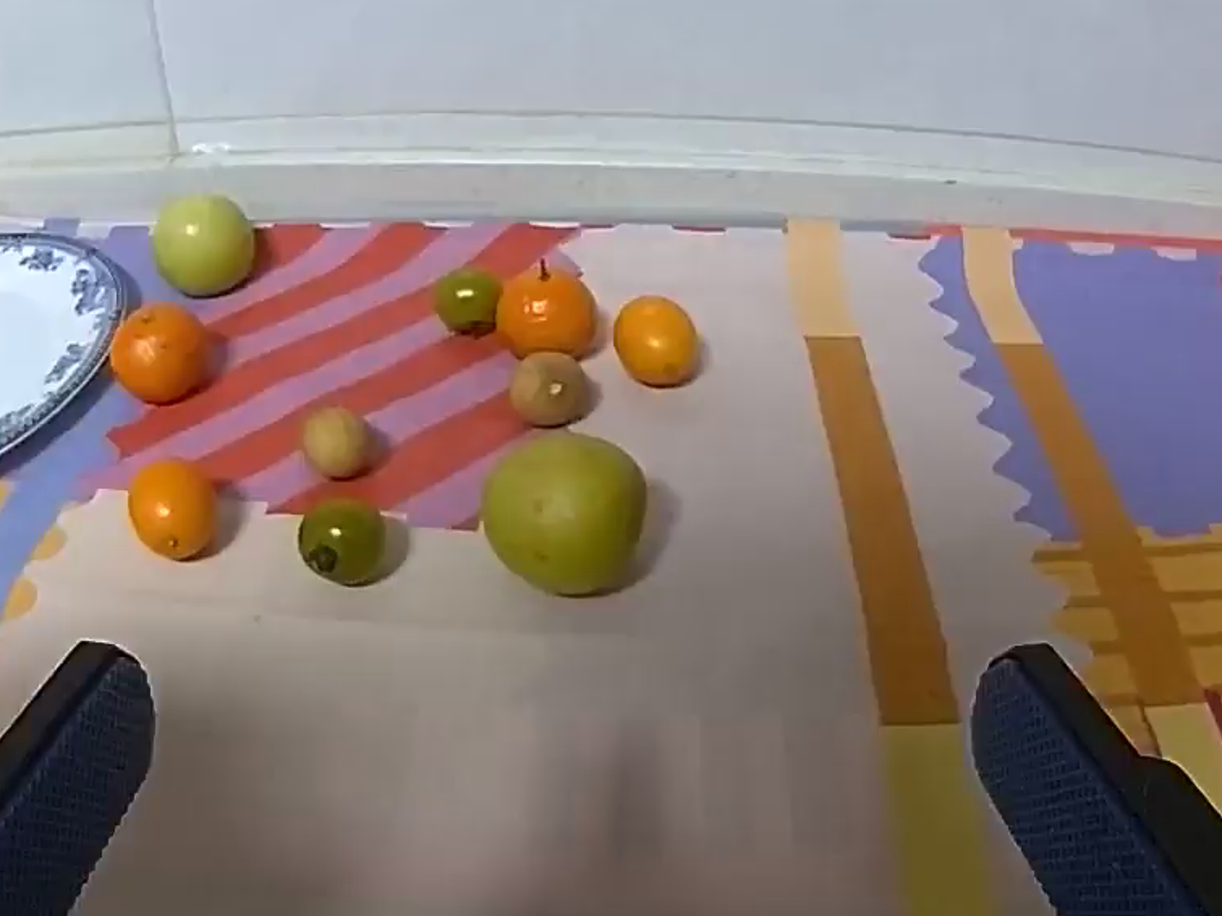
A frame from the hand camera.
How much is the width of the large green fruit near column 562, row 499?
0.048 m.
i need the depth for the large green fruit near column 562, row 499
0.284 m.
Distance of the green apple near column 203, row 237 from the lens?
0.431 m.
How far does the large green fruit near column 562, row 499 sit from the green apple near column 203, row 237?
0.239 m.
